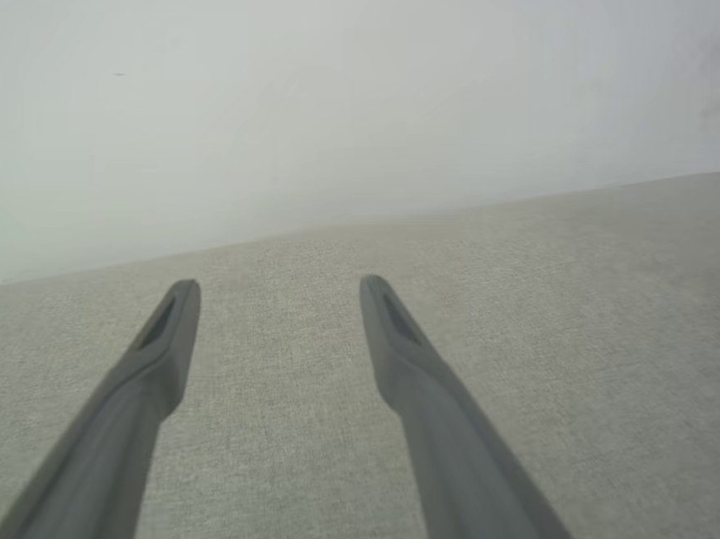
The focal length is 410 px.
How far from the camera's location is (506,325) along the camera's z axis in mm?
262

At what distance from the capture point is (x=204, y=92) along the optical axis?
476mm

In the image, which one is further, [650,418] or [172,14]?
[172,14]

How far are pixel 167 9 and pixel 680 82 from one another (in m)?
0.72

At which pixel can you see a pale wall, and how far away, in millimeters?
[267,100], 500 millimeters

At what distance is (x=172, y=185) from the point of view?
0.52 metres

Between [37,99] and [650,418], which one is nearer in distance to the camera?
[650,418]

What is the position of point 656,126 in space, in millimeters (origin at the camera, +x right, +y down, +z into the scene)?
(448, -218, 658)

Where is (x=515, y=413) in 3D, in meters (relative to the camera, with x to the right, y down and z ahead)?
(0.075, 0.070, 0.209)

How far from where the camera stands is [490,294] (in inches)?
11.48

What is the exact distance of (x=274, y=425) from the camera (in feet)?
0.67

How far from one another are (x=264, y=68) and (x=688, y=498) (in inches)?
20.53

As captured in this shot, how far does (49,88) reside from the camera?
1.406ft

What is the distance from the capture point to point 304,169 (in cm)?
55.5

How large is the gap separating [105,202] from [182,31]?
0.813 feet

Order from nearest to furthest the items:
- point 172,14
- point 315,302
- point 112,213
point 315,302
point 172,14
point 112,213

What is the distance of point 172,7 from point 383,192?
35.8 centimetres

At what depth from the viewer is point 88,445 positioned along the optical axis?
0.200 ft
